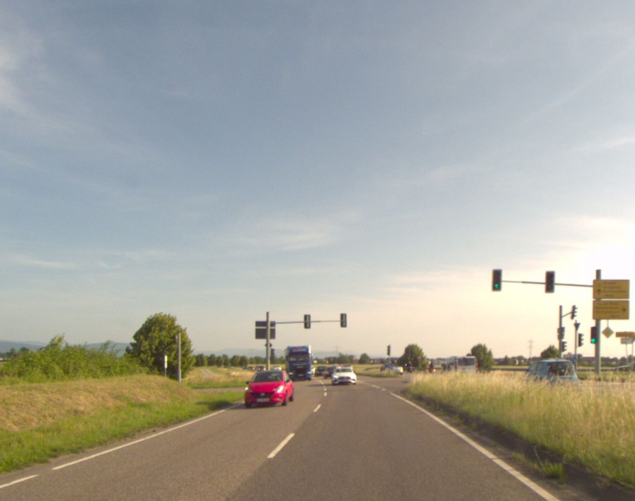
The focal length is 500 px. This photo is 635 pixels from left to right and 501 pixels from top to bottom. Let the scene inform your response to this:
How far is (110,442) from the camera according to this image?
1166cm

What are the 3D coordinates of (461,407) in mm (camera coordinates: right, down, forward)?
(4316, 4552, 13905)

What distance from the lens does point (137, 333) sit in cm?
4825

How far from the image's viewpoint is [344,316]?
50630 millimetres

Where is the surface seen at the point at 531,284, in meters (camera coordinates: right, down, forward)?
(14.34, 2.13, 32.30)

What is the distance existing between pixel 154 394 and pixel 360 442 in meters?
12.6

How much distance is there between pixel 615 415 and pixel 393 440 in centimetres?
448

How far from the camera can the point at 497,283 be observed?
32.3m

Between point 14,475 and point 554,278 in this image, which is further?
point 554,278

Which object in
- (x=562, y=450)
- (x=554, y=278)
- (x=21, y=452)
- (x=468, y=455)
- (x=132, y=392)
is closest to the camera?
(x=562, y=450)

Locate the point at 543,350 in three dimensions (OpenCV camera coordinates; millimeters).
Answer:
(34805, 14755, 71701)

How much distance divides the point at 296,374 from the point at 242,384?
37.2 feet

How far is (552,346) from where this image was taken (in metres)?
70.8

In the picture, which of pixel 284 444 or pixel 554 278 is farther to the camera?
pixel 554 278

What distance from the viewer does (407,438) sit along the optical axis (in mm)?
10308

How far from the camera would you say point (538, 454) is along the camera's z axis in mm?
7033

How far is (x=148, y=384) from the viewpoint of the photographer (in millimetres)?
21359

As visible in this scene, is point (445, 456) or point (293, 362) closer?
point (445, 456)

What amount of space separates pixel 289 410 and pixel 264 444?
333 inches

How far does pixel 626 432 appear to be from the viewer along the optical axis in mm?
7085

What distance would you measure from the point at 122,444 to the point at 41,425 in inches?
75.0

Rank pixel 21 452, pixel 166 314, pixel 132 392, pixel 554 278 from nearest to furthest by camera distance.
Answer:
1. pixel 21 452
2. pixel 132 392
3. pixel 554 278
4. pixel 166 314

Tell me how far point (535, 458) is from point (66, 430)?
10.4 metres
